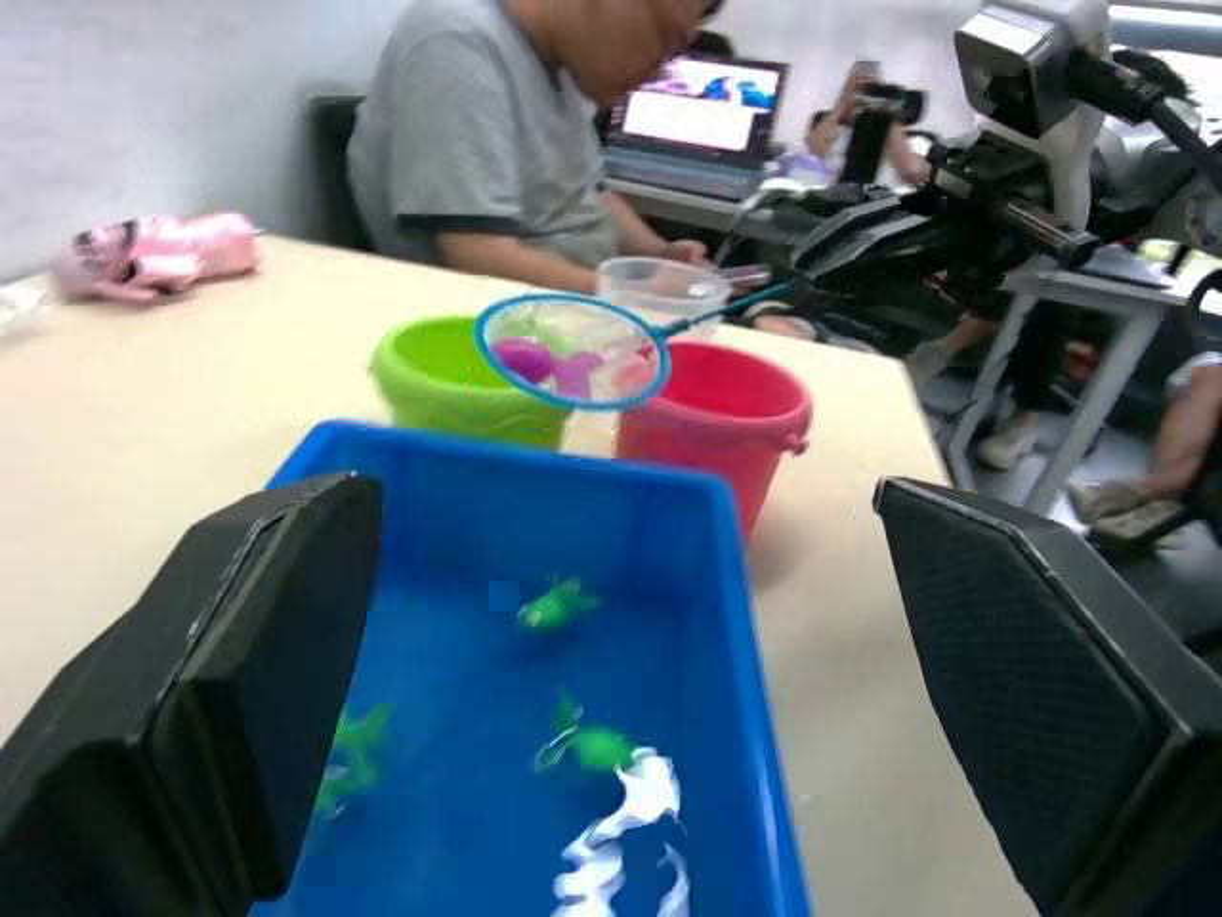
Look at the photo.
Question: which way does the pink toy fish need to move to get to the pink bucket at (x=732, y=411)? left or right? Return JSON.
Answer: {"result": "right"}

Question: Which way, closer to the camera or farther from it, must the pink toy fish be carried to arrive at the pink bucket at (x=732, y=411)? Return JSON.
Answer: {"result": "closer"}

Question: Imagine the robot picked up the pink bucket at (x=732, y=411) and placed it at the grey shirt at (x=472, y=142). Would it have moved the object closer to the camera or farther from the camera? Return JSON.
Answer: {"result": "farther"}

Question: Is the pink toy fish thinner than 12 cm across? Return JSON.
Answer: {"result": true}

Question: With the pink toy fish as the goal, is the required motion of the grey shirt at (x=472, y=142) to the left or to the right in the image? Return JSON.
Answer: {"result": "left"}

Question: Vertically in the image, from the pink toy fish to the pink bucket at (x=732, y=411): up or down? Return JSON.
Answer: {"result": "down"}

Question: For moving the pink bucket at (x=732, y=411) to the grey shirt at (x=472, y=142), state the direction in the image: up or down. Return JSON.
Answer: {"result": "up"}

